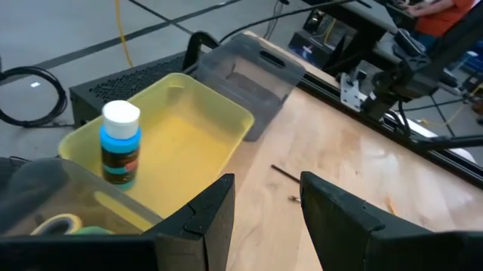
How far do I shift left or right to line up with the blue bottle at 120,147? -> Left: 11.6 centimetres
Determine the axial distance between the fingertips and the blue bottle at 120,147. -> 9.5 centimetres
Along the approach axis only, how far from the fingertips to the translucent grey bin at 45,187? -> 5.5 centimetres
Relative to the gripper, how far over to the left or right is the translucent grey bin at 45,187? -> Left: 15.4 centimetres
